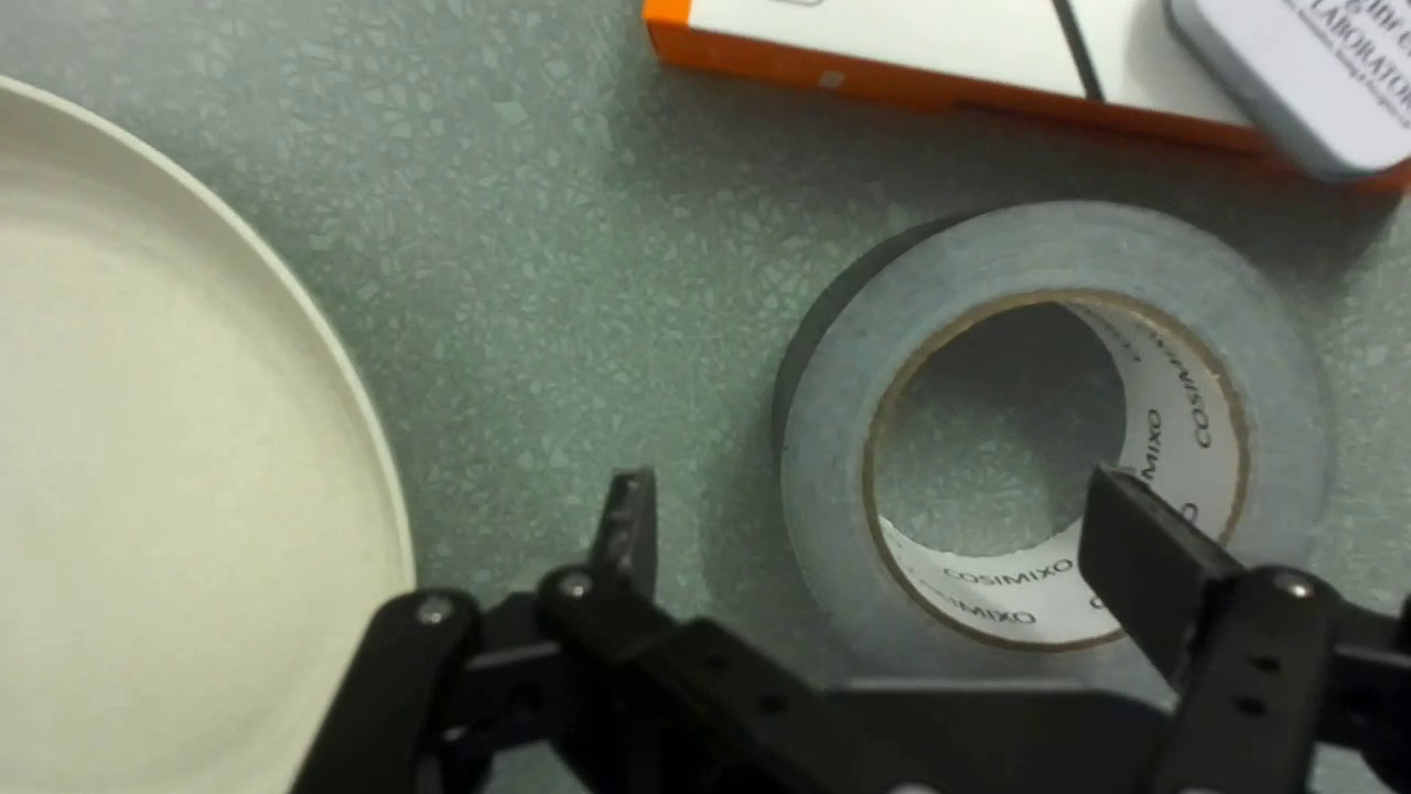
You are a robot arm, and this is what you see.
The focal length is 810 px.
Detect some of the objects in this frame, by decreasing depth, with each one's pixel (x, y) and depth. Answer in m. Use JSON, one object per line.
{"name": "beige round plate", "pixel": [203, 521], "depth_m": 0.232}
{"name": "gray duct tape roll", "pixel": [1226, 422], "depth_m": 0.173}
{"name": "orange and white box", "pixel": [1117, 64], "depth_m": 0.158}

